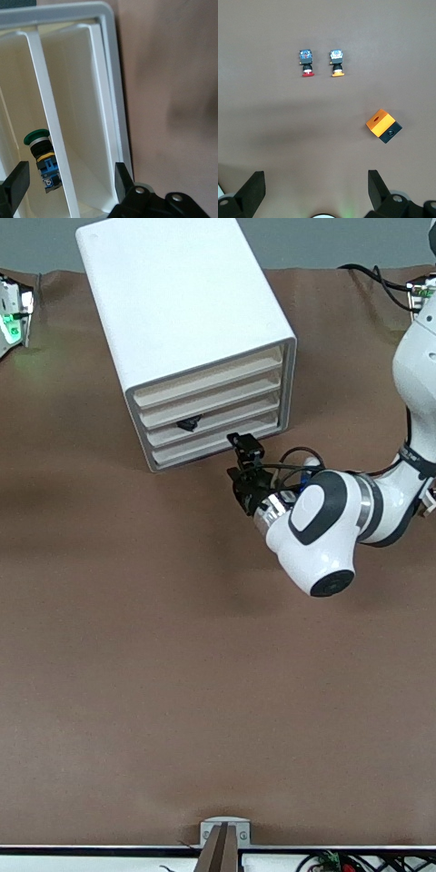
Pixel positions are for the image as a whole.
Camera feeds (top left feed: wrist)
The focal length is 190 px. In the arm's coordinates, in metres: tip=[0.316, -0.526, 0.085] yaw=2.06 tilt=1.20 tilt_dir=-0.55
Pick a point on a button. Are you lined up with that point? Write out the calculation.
Button: pixel (42, 158)
Going straight down, the gripper lands at: (152, 143)
Gap right in the image ≈ -0.071 m
Gap up in the image ≈ -0.044 m
Image right, in the arm's axes = (cos(yaw), sin(yaw)) = (cos(2.06), sin(2.06)) = (-0.470, 0.883)
Image up, in the arm's axes = (-sin(yaw), cos(yaw)) = (-0.883, -0.470)
Move = gap right × image right + gap up × image up = -0.071 × (-0.470, 0.883) + (-0.044) × (-0.883, -0.470) = (0.072, -0.042) m
New position = tip + move = (0.316, -0.526) + (0.072, -0.042) = (0.388, -0.568) m
Distance to move = √(0.072² + (-0.042)²) = 0.083 m
Lined up (within 0.02 m)? 0.083 ≥ 0.02, so no
